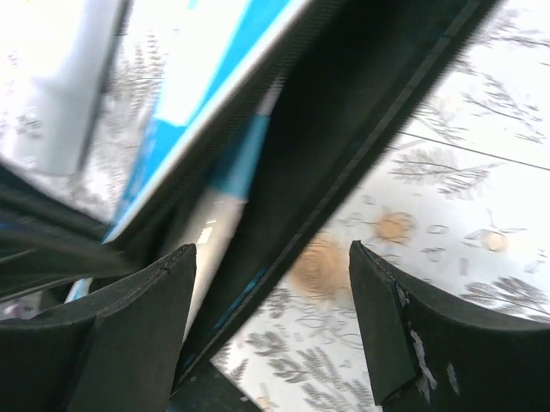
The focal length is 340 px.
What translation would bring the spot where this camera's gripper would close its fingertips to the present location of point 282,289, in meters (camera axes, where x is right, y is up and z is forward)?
(0.006, -0.034, 0.074)

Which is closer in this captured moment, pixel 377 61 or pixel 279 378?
pixel 377 61

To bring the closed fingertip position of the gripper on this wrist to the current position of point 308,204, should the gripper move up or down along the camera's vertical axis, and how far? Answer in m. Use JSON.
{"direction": "up", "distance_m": 0.022}

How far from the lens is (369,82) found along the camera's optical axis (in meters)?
0.192

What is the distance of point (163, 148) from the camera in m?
0.162

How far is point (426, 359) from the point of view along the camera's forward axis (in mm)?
74

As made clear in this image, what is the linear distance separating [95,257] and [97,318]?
3.34 inches

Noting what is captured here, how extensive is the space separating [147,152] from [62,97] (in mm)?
235

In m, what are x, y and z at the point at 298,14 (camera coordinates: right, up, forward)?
(0.008, 0.068, 0.117)

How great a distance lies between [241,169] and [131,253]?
7.0cm

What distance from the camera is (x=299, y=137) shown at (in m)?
0.215

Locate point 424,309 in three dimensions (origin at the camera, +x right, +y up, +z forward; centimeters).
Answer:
(3.5, -2.3, 7.9)

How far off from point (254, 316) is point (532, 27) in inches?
8.71

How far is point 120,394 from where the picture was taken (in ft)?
0.257

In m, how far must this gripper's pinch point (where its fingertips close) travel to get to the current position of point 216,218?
0.055

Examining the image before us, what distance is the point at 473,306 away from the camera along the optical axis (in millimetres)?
83

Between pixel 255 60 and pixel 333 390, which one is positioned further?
pixel 333 390

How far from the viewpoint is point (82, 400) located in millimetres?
67

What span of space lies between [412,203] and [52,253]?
17.2cm

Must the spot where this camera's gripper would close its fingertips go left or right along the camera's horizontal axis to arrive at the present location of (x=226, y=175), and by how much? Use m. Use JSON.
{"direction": "left", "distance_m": 0.025}

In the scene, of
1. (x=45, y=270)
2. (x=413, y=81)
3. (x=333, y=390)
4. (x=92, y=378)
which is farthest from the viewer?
(x=333, y=390)

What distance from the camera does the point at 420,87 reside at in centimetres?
17.9

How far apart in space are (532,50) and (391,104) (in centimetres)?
6.5

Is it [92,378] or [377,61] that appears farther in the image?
[377,61]

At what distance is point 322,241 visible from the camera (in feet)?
0.683

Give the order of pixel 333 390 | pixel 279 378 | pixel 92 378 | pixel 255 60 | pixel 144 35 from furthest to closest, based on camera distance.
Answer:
pixel 144 35
pixel 279 378
pixel 333 390
pixel 255 60
pixel 92 378

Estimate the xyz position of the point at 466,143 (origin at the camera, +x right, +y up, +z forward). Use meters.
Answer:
(0.095, 0.033, 0.167)
